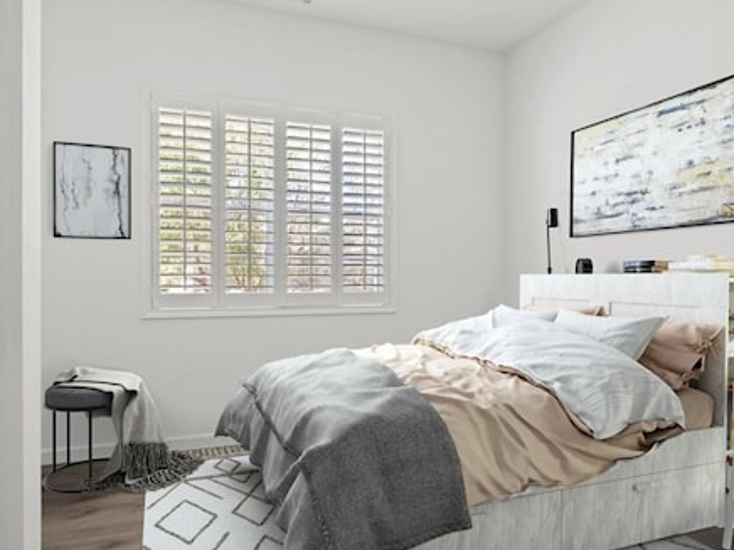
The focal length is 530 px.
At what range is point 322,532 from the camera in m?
1.57

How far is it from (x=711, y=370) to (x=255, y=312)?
2777mm

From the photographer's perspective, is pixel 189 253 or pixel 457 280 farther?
pixel 457 280

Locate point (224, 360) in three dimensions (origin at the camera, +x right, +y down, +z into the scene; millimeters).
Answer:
(-1034, 622, 3749)

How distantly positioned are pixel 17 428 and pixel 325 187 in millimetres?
2840

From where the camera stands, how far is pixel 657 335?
2.62 metres

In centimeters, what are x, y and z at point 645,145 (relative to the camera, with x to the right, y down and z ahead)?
(175, -81, 342)

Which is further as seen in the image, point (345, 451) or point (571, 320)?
point (571, 320)

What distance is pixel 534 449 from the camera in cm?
199

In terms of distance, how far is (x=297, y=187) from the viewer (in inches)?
158

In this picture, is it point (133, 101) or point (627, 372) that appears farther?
point (133, 101)

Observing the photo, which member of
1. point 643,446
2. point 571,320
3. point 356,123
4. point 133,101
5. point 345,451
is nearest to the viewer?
point 345,451

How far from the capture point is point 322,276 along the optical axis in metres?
4.11

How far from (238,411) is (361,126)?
247 centimetres

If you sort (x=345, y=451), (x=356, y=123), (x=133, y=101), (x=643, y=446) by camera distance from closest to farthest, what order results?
(x=345, y=451)
(x=643, y=446)
(x=133, y=101)
(x=356, y=123)

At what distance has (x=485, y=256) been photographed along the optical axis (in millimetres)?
4686

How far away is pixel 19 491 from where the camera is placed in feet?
5.48

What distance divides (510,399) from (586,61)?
114 inches

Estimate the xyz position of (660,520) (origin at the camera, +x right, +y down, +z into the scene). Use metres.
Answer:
(1.27, 1.07, 2.33)

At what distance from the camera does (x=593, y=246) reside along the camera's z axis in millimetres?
3821

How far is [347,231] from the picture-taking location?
419 cm

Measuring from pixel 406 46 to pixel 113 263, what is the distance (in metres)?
2.86

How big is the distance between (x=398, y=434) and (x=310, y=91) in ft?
9.98
